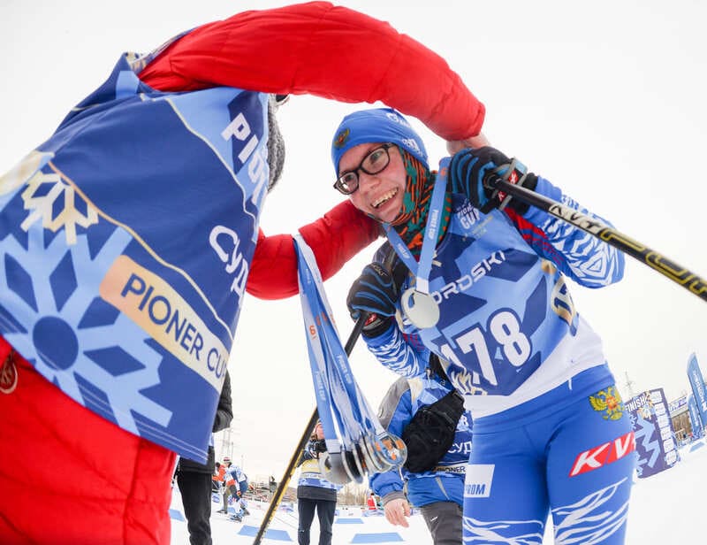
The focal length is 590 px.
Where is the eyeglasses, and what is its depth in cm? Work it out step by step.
Location: (366, 166)
Edge pixels: (338, 190), (394, 144)
Apparent size = sqrt((394 - 338)^2 + (190 - 144)^2) = 72 px
Physical size: about 14.5 cm
Distance = focal length * physical size / apparent size = 590 * 14.5 / 72 = 118.8 cm
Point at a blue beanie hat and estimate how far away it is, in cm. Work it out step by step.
Location: (376, 133)
Edge pixels: (334, 134), (419, 135)
Apparent size = sqrt((419 - 334)^2 + (135 - 134)^2) = 85 px
Physical size: about 17.4 cm
Distance = focal length * physical size / apparent size = 590 * 17.4 / 85 = 120.8 cm
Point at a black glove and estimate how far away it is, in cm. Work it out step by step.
Location: (479, 174)
Edge pixels: (449, 165), (534, 188)
Apparent size = sqrt((534 - 449)^2 + (188 - 165)^2) = 88 px
Physical size: about 15.3 cm
Distance = focal length * physical size / apparent size = 590 * 15.3 / 88 = 102.6 cm
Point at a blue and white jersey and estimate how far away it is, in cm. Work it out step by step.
Location: (505, 305)
Edge pixels: (410, 376), (604, 220)
Apparent size = sqrt((604 - 410)^2 + (376 - 220)^2) = 249 px
Physical size: about 47.1 cm
Distance = focal length * physical size / apparent size = 590 * 47.1 / 249 = 111.6 cm
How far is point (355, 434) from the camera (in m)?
1.04
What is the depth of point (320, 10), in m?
0.80
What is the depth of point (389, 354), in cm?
136.3
